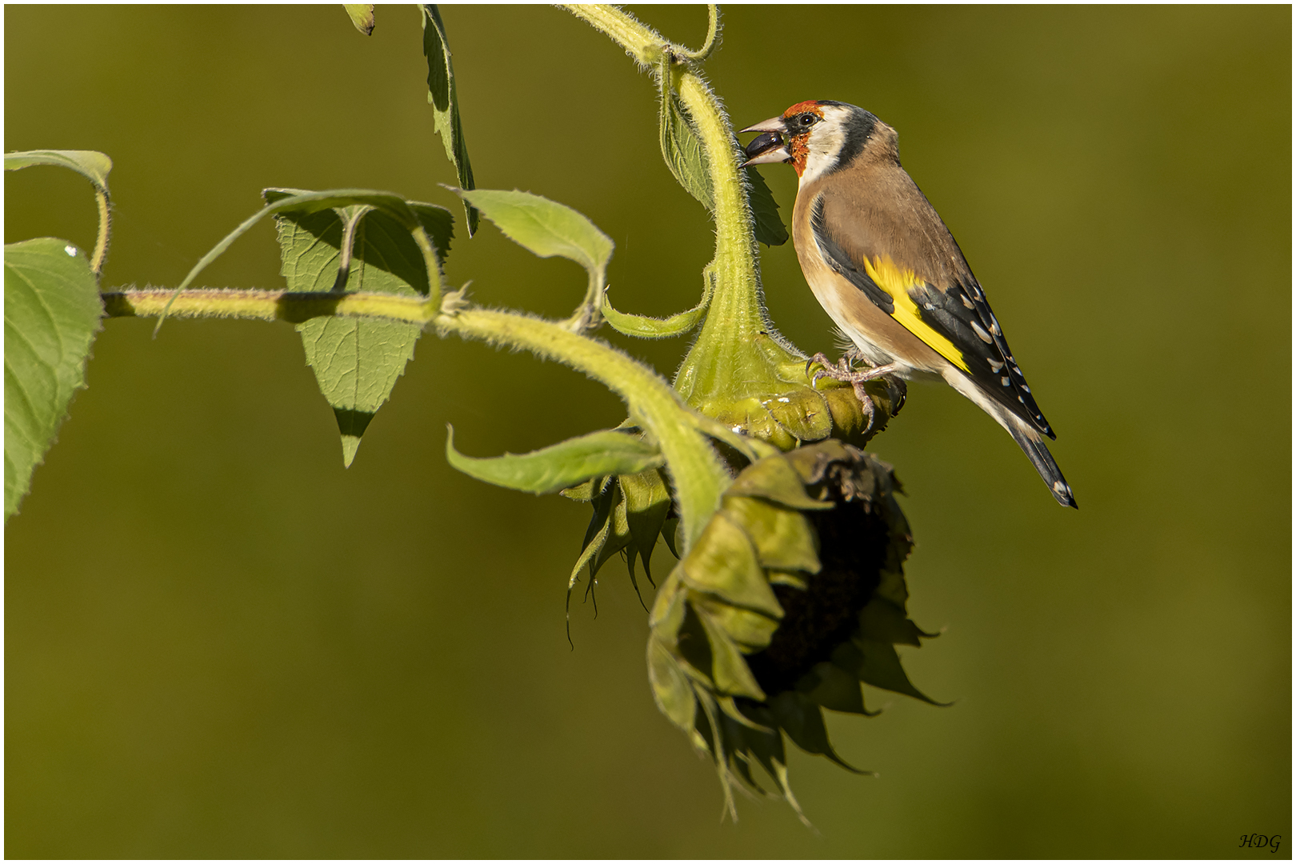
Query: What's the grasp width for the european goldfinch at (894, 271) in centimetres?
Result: 4.4
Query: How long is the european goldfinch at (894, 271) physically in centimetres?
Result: 11.8
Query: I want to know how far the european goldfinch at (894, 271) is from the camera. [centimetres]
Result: 32.2
